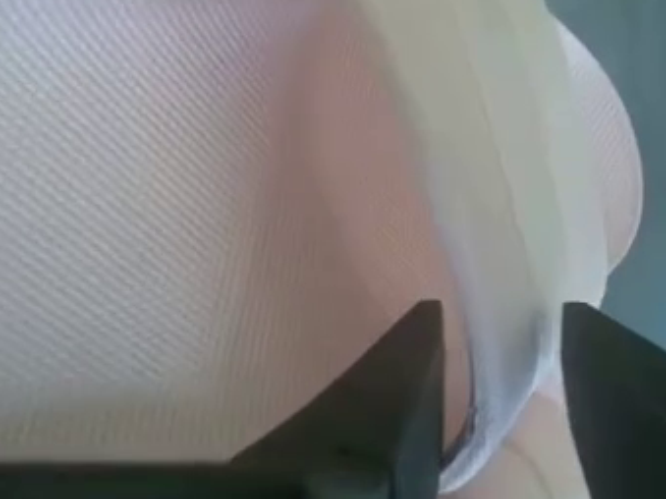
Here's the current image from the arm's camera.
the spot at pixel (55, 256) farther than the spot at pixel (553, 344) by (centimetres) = 2.7
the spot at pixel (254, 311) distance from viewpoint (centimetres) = 15.6
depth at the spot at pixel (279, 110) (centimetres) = 15.0
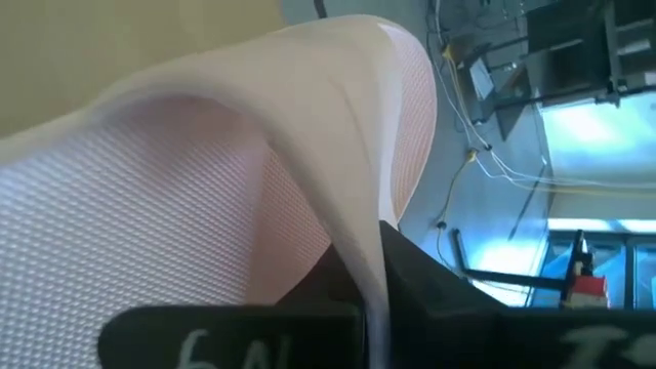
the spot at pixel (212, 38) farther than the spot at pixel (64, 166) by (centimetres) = 23.4
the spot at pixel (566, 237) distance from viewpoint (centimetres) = 406.3
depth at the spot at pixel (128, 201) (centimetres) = 9.5
